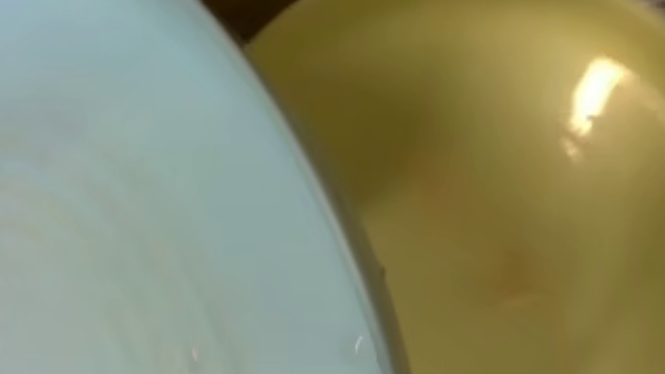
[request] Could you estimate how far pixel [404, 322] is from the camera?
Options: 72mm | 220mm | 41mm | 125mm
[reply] 220mm
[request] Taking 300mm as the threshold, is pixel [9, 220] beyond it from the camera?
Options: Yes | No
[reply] No
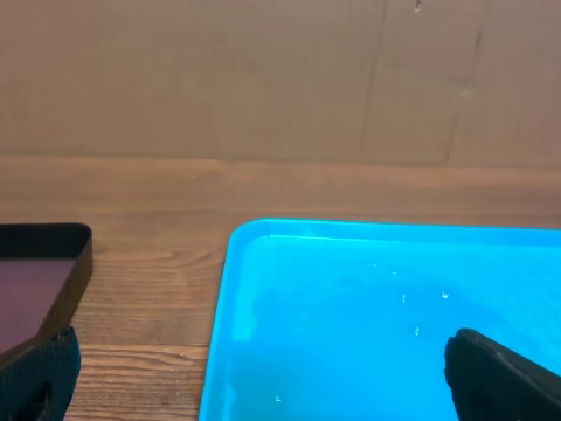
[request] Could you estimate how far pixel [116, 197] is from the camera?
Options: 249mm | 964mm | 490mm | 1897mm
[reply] 490mm
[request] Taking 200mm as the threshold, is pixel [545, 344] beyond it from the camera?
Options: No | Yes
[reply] Yes
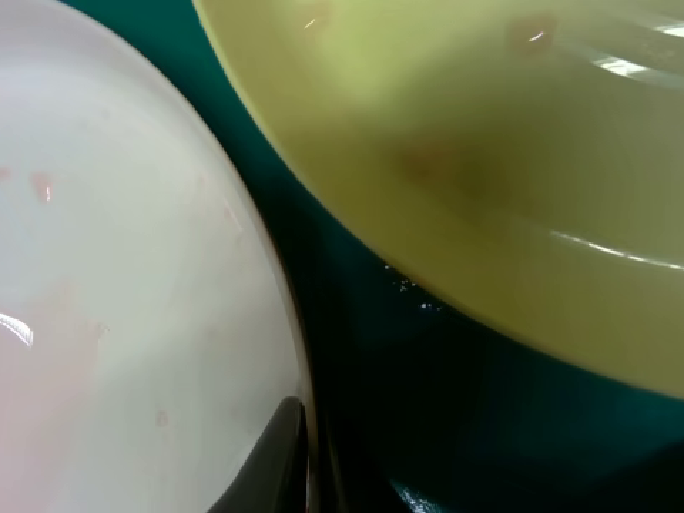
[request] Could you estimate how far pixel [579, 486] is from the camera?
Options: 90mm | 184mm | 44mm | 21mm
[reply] 90mm
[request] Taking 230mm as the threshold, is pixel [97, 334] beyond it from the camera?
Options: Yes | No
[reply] No
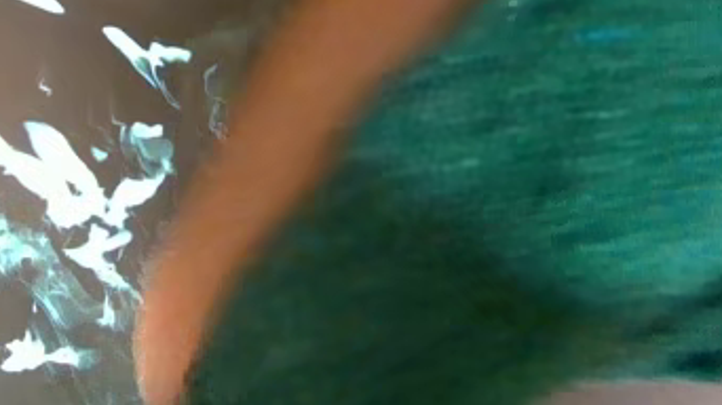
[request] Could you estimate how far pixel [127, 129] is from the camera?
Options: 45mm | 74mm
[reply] 74mm
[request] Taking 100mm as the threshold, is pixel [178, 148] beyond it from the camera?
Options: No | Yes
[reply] No
